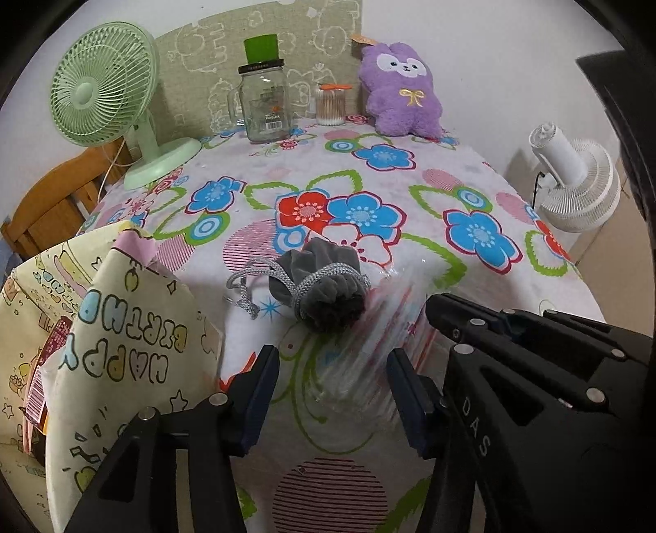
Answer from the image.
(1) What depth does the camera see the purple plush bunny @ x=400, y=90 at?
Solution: 30.3 cm
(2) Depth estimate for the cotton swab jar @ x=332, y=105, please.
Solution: 36.0 cm
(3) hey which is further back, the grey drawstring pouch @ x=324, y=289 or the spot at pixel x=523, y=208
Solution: the spot at pixel x=523, y=208
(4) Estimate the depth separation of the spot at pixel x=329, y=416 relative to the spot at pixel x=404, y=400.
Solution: 4.2 cm
